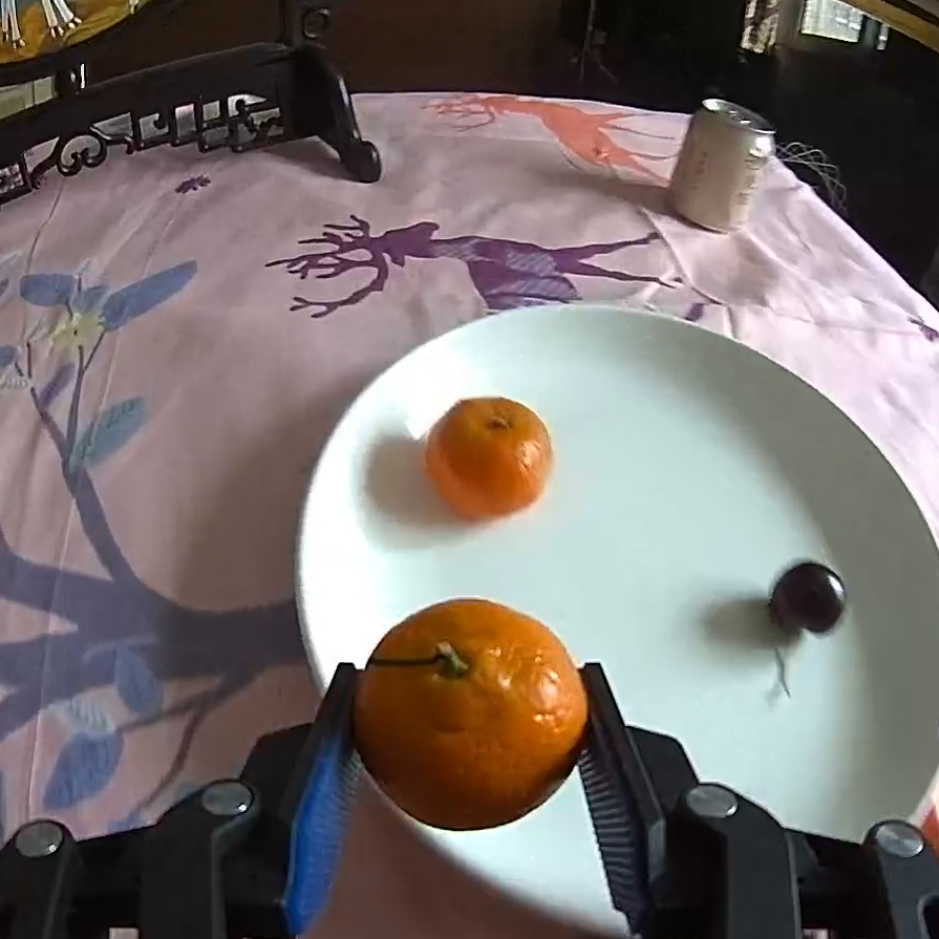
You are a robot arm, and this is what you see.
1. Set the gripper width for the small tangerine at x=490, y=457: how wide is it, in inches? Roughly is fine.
2
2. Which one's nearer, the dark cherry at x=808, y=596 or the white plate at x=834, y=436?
dark cherry
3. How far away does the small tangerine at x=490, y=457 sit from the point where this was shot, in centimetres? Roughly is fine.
22
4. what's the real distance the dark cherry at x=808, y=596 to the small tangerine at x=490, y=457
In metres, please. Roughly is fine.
0.13
